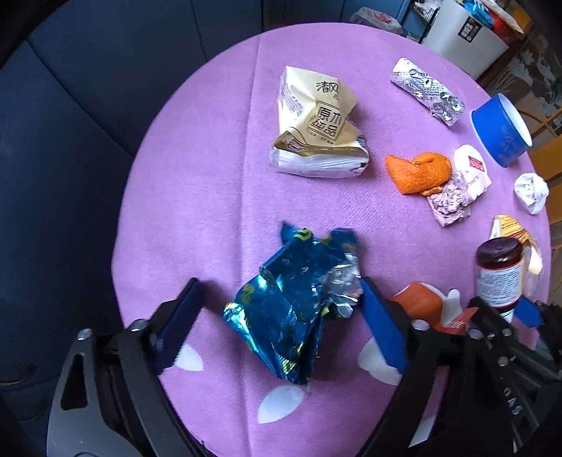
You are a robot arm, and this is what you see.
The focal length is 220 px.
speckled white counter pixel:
No speckled white counter in view.
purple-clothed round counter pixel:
[196, 197]
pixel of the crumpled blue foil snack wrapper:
[298, 302]
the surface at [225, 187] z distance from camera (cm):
13.0
